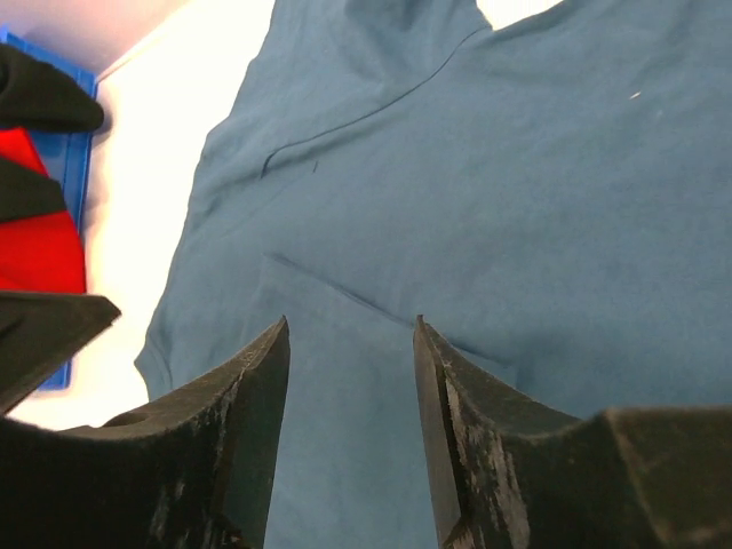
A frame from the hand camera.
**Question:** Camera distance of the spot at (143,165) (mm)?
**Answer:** ~401 millimetres

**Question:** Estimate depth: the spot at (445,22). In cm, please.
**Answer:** ~24 centimetres

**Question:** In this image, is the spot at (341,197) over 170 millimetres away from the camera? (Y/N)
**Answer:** Y

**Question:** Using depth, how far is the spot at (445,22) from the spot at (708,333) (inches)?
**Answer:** ~8 inches

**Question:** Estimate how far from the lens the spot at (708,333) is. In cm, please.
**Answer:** ~16 centimetres

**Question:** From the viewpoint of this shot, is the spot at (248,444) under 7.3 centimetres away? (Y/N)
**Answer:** N

